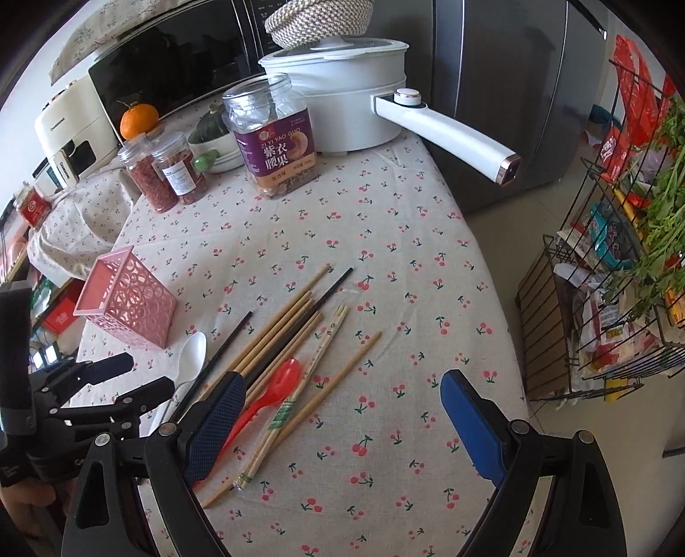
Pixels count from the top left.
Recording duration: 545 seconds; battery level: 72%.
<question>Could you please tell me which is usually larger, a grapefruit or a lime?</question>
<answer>A grapefruit</answer>
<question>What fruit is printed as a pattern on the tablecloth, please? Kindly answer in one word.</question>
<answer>Cherries</answer>
<question>Which has the lower depth value, the surface at [548, 303] or the surface at [468, 276]?</question>
<answer>The surface at [468, 276].</answer>
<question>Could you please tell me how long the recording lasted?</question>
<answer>The recording lasted 545 seconds.</answer>
<question>What distance is the bamboo chopsticks seen at [278, 330] from the camera at?</question>
<answer>Around 9.6 in.</answer>
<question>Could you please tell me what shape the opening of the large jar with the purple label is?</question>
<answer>The opening of the jar is round.</answer>
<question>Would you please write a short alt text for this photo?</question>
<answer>Chopsticks and spoons lie on a patterned tablecloth near a pink basket, jars and a white pot, with gripper jaws in the foreground.</answer>
